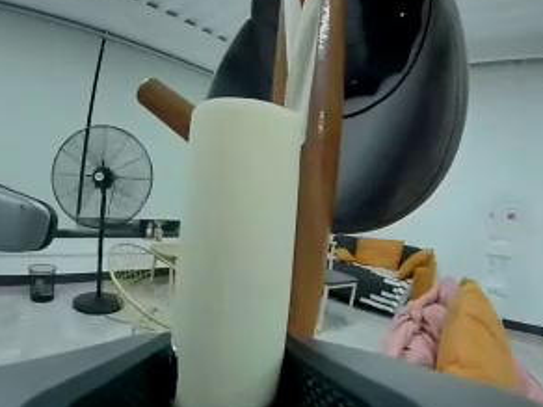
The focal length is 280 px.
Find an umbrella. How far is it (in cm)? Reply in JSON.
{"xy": [235, 262], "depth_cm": 8.1}
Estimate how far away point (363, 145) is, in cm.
12.7
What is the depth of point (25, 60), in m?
2.107
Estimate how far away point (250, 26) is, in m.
0.185
